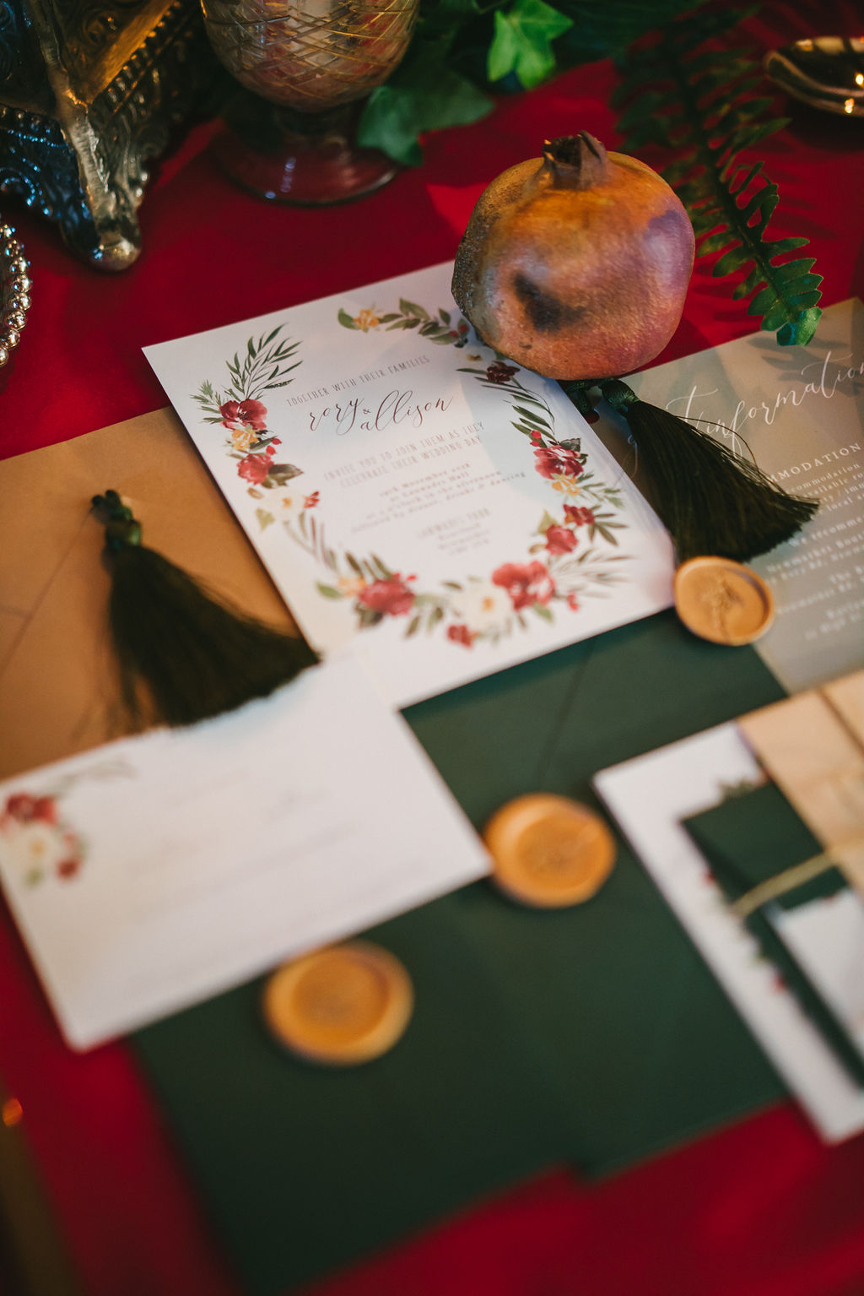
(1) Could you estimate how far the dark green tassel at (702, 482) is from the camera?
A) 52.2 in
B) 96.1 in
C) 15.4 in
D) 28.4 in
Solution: C
